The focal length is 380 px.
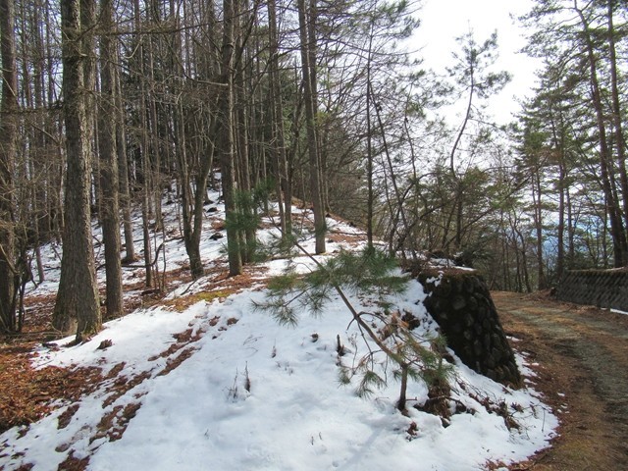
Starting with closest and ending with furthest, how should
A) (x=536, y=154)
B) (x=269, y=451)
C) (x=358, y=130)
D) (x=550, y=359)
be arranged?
(x=269, y=451) < (x=550, y=359) < (x=358, y=130) < (x=536, y=154)

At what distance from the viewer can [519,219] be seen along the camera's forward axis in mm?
21297

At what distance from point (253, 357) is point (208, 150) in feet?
21.2

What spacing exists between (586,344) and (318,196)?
21.2 ft

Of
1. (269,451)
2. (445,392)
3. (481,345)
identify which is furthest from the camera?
(481,345)

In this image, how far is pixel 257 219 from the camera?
11.3ft

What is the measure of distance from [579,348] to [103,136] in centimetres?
956

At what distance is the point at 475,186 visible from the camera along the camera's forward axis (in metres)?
7.70

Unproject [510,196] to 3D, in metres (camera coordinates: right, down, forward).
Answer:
(4.58, -0.90, 8.93)

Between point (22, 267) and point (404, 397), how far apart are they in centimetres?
699

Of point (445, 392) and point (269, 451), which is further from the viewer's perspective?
point (445, 392)

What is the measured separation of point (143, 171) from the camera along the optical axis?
1176cm

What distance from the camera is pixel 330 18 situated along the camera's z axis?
611cm

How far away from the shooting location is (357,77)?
8.55 m

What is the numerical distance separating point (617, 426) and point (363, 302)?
3047 millimetres

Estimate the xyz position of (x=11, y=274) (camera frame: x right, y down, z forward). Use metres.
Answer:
(-5.52, 0.71, 6.99)

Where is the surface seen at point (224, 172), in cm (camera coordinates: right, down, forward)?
(-176, -124, 752)

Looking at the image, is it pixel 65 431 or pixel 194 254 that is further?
pixel 194 254

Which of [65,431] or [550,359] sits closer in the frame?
[65,431]

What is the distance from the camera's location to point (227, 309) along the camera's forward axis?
5734mm

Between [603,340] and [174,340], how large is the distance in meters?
7.13

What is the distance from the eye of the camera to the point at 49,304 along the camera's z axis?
11.0 m

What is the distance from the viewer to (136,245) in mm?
18766
